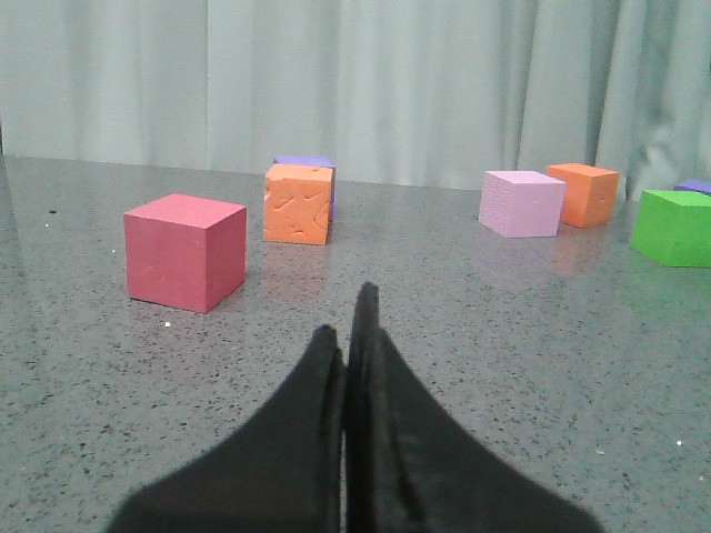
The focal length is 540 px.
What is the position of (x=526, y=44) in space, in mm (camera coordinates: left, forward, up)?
(-231, 746, 268)

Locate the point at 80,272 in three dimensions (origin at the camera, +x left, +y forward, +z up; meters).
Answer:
(0.209, 0.415, -0.023)

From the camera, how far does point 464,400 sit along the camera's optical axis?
29.3 centimetres

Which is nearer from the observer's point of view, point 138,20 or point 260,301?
point 260,301

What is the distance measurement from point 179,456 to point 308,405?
0.18 meters

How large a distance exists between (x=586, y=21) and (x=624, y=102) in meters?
0.12

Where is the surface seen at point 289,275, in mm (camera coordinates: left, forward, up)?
(54, 437, -27)

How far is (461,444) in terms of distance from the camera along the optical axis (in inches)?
2.92

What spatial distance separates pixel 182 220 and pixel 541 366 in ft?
0.80

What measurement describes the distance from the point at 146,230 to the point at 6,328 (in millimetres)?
98

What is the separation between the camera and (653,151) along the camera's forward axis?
2.574 ft

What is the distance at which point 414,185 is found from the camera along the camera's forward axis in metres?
0.79

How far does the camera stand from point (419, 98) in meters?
0.76

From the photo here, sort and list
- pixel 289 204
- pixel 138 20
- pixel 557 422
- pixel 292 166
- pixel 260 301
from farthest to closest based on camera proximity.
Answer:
pixel 138 20, pixel 292 166, pixel 289 204, pixel 260 301, pixel 557 422

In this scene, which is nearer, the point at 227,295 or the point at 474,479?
the point at 474,479

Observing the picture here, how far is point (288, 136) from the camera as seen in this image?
774 mm

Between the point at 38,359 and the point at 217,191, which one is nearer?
the point at 38,359

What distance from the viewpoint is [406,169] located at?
79.0cm

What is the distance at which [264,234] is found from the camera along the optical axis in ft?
1.68

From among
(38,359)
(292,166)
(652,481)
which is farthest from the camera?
(292,166)

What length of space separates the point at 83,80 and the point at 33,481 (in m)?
0.67

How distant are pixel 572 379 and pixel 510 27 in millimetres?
562

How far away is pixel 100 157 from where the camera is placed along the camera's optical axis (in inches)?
31.07
